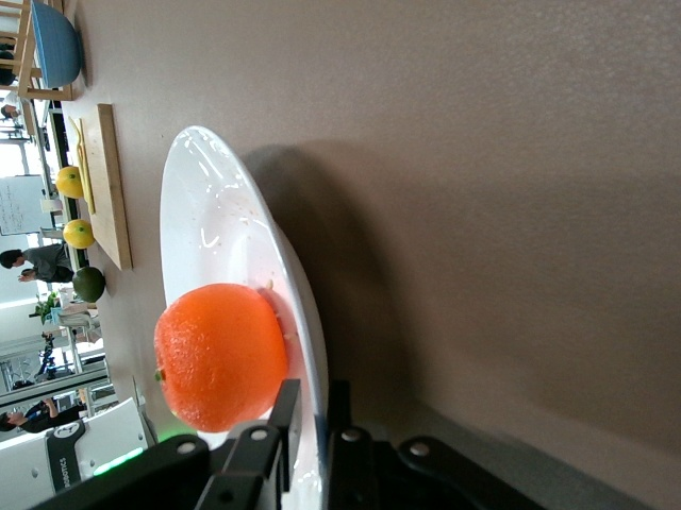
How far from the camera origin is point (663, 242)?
0.085 metres

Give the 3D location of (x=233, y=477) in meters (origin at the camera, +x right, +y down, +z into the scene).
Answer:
(-0.025, 0.050, 0.093)

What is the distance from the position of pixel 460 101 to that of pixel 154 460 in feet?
0.422

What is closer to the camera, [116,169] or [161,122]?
[161,122]

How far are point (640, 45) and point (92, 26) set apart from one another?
2.399 ft

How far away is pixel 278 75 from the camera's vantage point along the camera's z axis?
198 millimetres

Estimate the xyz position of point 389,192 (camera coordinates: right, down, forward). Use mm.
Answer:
(17, -23, 149)

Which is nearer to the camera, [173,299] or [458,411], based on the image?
[458,411]

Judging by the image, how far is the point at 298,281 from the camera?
0.156 metres

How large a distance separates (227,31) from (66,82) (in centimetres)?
66.7

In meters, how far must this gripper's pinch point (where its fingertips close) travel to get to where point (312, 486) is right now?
0.047

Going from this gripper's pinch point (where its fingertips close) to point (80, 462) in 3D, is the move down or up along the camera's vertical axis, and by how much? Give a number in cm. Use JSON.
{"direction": "down", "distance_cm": 28.3}

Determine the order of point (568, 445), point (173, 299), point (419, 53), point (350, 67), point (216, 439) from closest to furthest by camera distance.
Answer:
point (568, 445)
point (419, 53)
point (350, 67)
point (216, 439)
point (173, 299)

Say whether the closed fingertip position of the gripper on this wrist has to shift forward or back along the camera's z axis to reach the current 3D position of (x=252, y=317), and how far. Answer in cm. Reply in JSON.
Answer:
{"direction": "forward", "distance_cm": 2.8}

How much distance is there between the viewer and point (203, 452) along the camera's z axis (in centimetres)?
11.2

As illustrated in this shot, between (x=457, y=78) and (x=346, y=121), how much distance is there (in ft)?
0.176

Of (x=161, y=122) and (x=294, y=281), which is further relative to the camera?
(x=161, y=122)

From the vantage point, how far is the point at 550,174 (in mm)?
102

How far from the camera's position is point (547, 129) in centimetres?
10.1

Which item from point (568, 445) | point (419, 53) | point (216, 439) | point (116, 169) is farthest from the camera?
point (116, 169)

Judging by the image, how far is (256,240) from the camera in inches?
8.65

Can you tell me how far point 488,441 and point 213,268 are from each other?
199 mm

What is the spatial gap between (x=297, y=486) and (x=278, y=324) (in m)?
0.077

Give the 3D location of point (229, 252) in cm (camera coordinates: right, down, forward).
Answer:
(-7.0, -0.3, 25.2)

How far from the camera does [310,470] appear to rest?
18.6 centimetres

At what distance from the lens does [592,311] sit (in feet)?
0.323

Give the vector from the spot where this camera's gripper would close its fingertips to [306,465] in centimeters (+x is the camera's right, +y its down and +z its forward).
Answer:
(-0.6, 3.7, 2.6)
